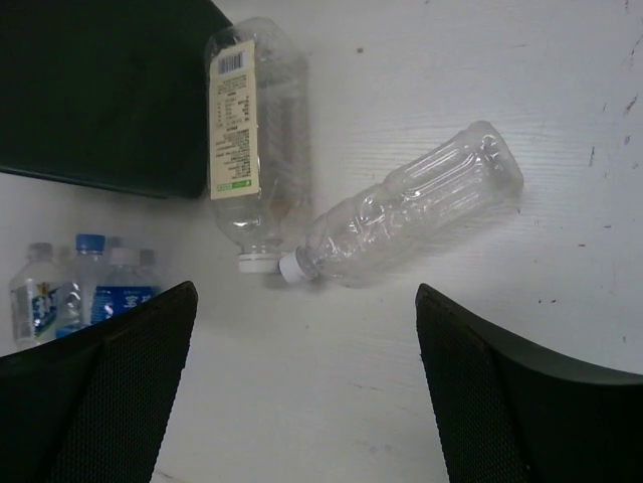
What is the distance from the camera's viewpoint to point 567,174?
1.013 feet

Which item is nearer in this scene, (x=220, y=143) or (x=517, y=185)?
(x=517, y=185)

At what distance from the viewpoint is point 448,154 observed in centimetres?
33.2

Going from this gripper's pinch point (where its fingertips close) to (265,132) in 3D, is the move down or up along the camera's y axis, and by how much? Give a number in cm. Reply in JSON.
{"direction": "up", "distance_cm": 11.8}

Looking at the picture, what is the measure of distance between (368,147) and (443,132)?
7.1 centimetres

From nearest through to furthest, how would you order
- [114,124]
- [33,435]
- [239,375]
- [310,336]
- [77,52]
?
[33,435] → [77,52] → [114,124] → [310,336] → [239,375]

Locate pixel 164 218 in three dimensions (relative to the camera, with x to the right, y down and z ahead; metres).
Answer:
(-0.198, -0.036, 0.494)

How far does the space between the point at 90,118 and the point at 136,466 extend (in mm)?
302

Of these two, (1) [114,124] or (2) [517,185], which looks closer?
(2) [517,185]

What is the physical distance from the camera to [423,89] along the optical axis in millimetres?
364

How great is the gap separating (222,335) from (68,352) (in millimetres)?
375

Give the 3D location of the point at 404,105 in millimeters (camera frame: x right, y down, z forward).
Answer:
(78, -134, 370)

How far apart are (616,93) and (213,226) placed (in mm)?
399

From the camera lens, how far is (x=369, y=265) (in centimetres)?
37.3

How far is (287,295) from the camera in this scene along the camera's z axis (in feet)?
1.35

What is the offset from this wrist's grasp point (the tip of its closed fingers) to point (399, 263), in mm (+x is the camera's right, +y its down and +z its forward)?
(77, -2, 213)

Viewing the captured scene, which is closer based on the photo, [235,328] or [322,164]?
[322,164]

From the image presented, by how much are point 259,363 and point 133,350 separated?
33.6cm

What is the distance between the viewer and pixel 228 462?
43.0 cm

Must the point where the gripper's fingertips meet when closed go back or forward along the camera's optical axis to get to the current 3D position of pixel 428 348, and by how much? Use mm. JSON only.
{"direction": "back", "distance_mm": 20}

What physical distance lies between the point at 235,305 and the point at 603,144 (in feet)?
1.22

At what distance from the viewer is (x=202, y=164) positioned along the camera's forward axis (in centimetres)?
45.1

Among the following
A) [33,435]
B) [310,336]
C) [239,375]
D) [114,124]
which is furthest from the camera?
[239,375]

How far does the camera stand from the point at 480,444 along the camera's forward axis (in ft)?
0.28

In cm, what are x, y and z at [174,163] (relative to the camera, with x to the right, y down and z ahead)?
(-15.4, -8.8, 41.0)

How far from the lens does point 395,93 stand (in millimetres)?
375

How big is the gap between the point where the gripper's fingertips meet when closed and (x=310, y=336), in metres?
0.26
